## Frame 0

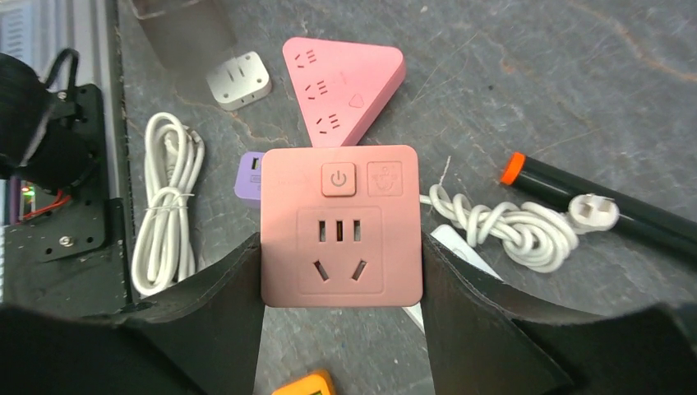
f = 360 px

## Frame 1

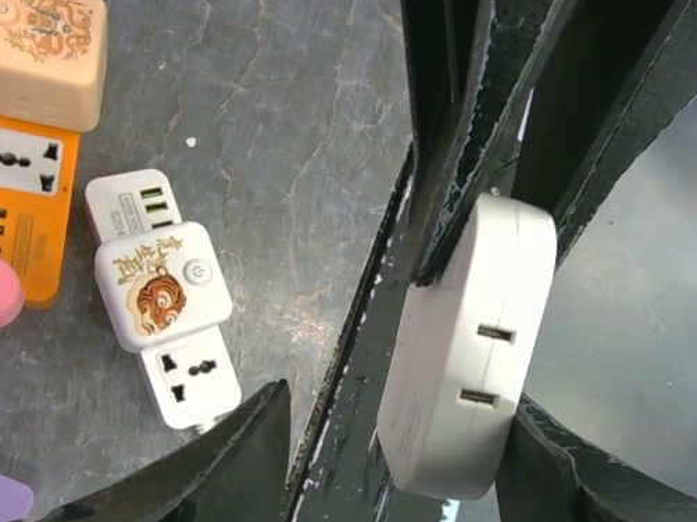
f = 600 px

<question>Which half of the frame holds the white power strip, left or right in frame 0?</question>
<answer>left</answer>
